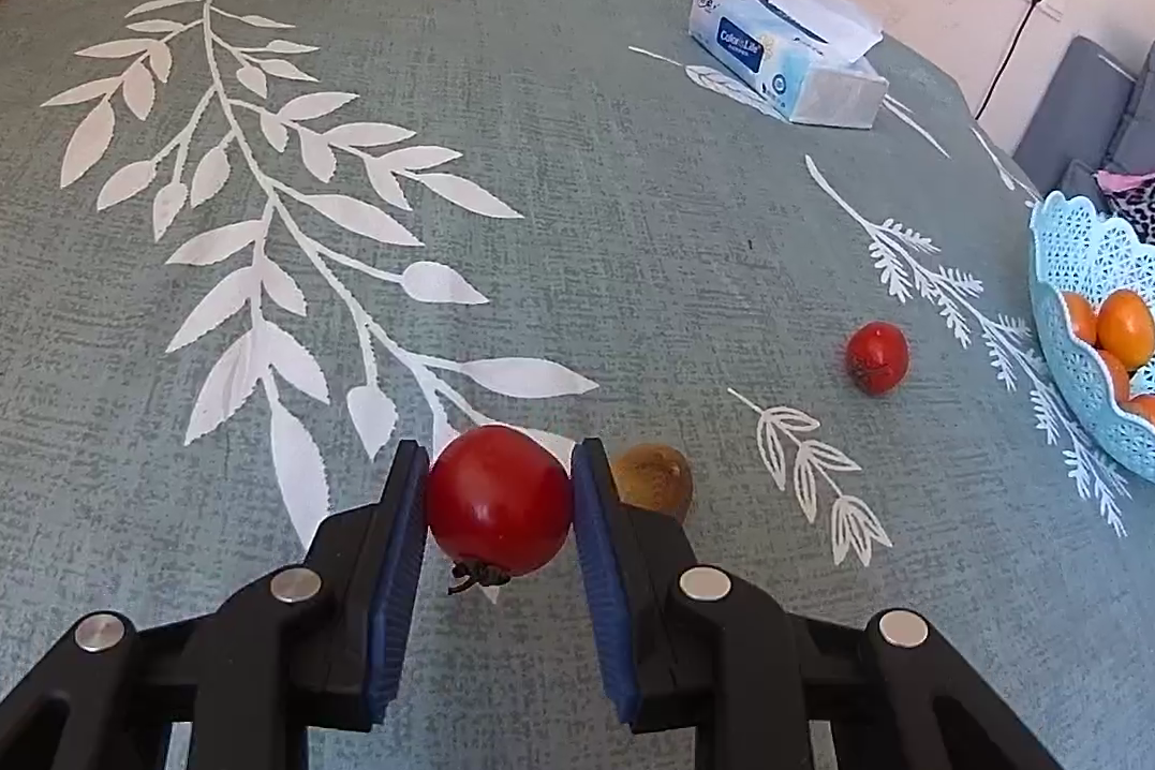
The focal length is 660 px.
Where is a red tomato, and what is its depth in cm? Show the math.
Pixel: (497, 494)
Edge pixels: (474, 429), (522, 574)
Span in the image = √((522 - 474)² + (574 - 429)²) = 153 px
Real span ≈ 2.8 cm
Depth = focal length · real span / span in the image = 660 · 2.8 / 153 = 12.1 cm
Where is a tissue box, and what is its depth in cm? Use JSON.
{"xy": [741, 30], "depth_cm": 39.4}
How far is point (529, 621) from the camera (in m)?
0.145
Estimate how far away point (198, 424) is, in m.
0.162
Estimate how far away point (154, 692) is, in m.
0.059
